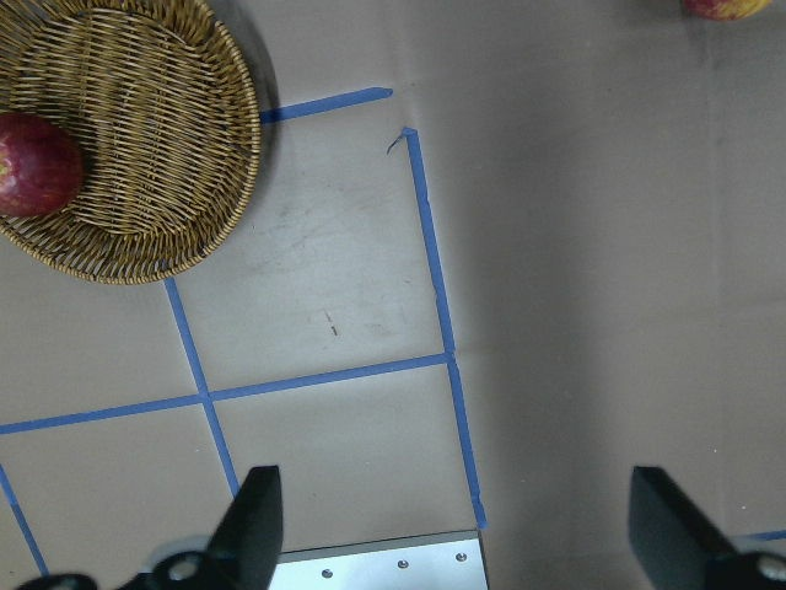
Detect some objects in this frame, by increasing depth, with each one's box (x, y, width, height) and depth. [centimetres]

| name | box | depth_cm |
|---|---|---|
| red apple | [0, 113, 84, 103] | 41.8 |
| brown wicker basket | [0, 0, 262, 284] | 45.9 |
| silver metal plate | [270, 531, 218, 59] | 58.1 |

